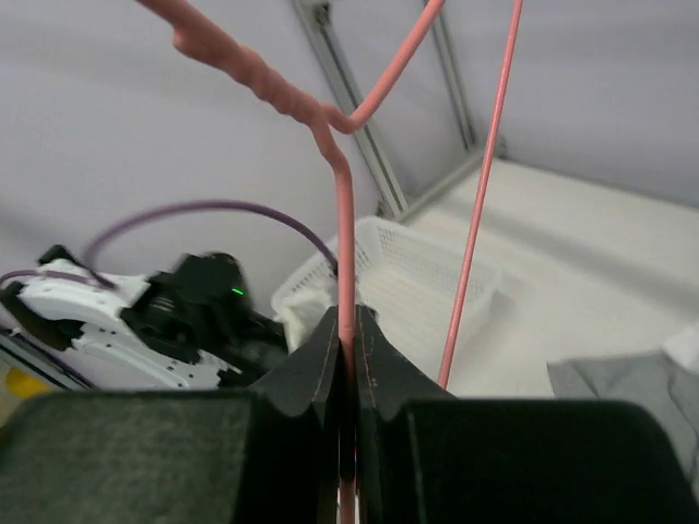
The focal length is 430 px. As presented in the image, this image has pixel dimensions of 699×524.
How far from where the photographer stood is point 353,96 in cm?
75.6

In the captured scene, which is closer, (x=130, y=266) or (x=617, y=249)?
(x=617, y=249)

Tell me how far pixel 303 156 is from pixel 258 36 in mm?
220

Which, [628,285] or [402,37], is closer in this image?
[628,285]

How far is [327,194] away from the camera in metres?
0.892

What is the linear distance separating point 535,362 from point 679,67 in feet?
1.510

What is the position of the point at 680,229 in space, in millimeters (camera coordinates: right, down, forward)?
(513, -59, 655)

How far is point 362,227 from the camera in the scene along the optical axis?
83.3cm

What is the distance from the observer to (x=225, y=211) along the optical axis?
799 mm

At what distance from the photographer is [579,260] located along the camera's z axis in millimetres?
691

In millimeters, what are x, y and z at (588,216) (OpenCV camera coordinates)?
(422, -90, 751)

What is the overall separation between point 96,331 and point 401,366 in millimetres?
576

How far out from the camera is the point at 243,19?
674 mm

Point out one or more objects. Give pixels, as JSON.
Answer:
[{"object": "pink wire", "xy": [344, 218]}]

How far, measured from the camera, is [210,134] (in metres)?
0.727

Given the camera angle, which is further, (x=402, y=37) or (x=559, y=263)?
(x=402, y=37)

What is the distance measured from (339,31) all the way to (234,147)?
0.293 meters

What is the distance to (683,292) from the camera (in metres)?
0.583
